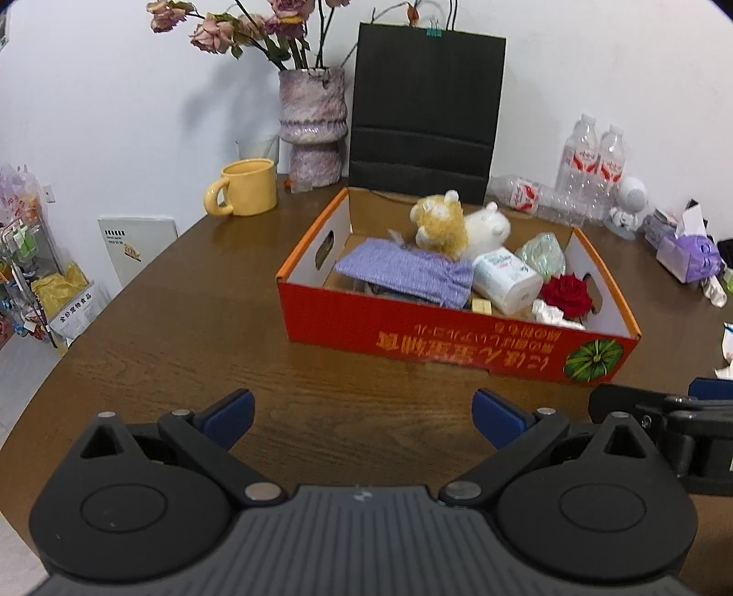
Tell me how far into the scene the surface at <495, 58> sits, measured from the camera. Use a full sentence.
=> In camera coordinates, the surface at <495, 58> has a depth of 0.42 metres.
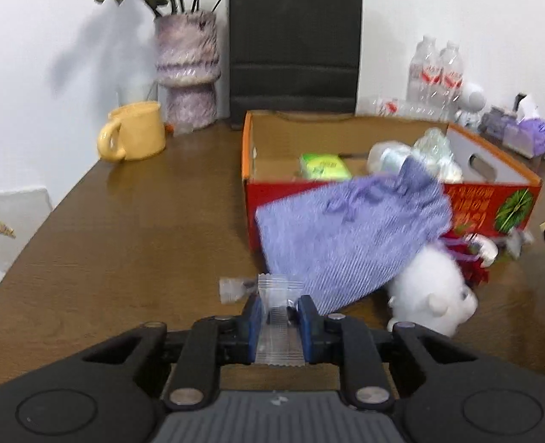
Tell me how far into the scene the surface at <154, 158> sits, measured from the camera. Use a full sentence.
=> In camera coordinates, the surface at <154, 158> has a depth of 0.49 metres.
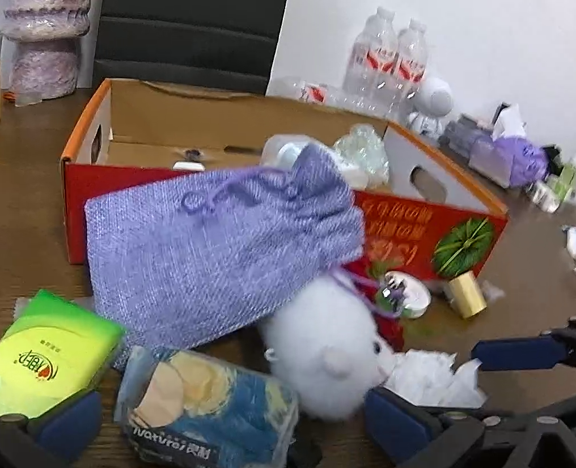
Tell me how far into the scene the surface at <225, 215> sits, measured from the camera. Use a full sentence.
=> In camera coordinates, the surface at <225, 215> has a depth of 0.20 metres.
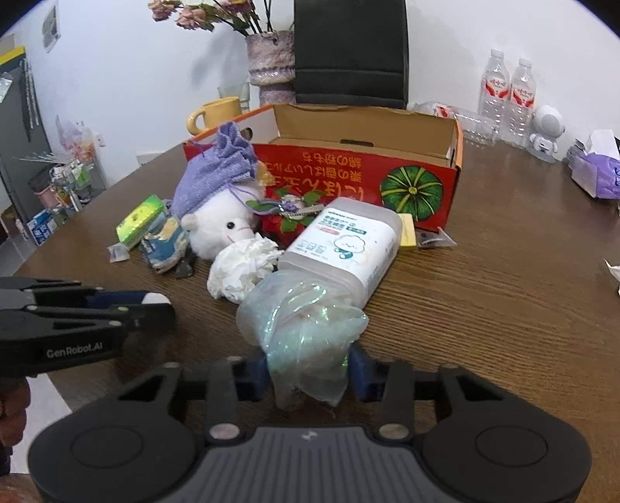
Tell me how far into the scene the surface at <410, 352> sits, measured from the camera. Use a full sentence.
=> In camera coordinates, the surface at <410, 352> has a depth of 0.18 metres.
